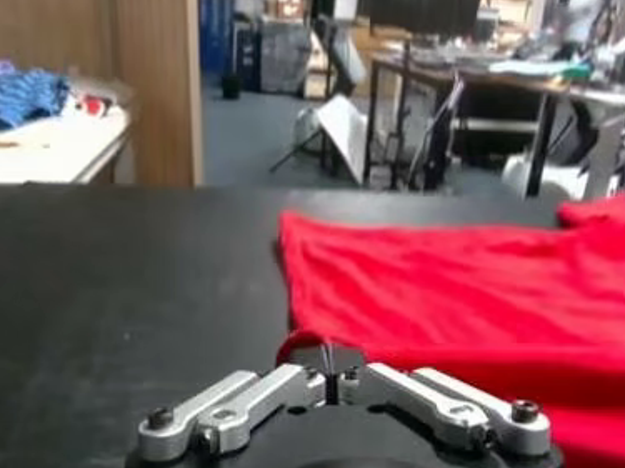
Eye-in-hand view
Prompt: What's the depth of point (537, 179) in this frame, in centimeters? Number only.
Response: 241.4

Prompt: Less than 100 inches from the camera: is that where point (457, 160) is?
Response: no

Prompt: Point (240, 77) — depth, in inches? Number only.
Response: 255.7

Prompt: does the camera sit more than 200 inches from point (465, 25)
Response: no

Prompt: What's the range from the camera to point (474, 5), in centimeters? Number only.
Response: 378.3

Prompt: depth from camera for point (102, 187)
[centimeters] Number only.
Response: 58.4

